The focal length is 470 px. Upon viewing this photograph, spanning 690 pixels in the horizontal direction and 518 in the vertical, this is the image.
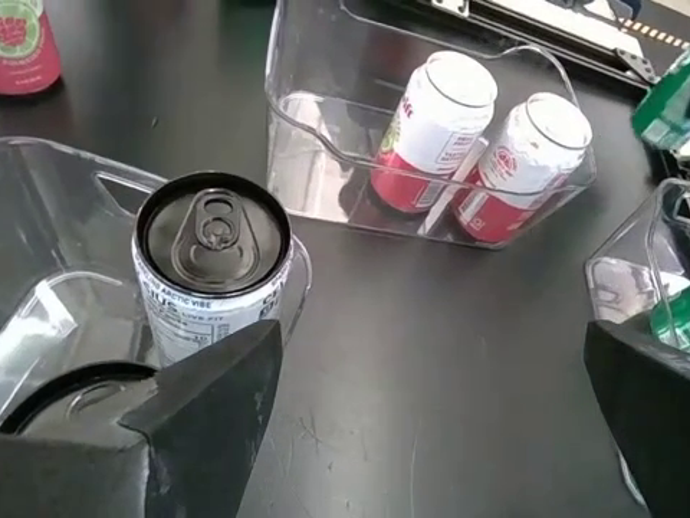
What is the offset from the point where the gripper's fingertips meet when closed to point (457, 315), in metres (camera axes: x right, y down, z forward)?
(0.070, 0.027, 0.263)

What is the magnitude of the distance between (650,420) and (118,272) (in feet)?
1.015

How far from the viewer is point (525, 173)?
331 mm

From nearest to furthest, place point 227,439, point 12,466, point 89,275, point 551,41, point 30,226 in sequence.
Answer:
point 12,466
point 227,439
point 30,226
point 89,275
point 551,41

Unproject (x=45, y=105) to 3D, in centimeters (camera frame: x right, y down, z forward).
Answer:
(-22.7, -11.7, 37.5)

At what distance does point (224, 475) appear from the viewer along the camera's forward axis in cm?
8.2

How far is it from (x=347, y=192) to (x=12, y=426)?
296 millimetres

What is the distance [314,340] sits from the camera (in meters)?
0.331

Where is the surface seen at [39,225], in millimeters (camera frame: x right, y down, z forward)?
(-167, -19, 272)

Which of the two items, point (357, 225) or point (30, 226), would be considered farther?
point (357, 225)

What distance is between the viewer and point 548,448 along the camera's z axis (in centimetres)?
33.0

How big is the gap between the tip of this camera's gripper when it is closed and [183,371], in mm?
56

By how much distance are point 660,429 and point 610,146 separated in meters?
0.575

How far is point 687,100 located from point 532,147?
0.261 meters

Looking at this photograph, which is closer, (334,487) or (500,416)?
(334,487)

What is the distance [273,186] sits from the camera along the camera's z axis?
38.1 centimetres

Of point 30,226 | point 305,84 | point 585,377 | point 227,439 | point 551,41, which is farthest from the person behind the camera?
point 551,41

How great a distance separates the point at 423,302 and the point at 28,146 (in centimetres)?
26.6

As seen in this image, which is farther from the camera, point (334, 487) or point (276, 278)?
point (334, 487)

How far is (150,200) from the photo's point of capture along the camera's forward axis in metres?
0.171

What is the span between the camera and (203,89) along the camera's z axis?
42.5 cm

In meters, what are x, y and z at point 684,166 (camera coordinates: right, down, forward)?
(0.415, -0.114, 0.526)

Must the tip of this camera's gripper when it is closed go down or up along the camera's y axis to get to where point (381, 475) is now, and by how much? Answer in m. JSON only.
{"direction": "down", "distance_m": 0.119}

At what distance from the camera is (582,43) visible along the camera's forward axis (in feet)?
2.044

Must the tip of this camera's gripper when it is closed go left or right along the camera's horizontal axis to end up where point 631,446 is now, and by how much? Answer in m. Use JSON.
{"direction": "right", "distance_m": 0.033}

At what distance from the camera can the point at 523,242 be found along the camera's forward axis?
0.431 meters

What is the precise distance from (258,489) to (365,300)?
5.82 inches
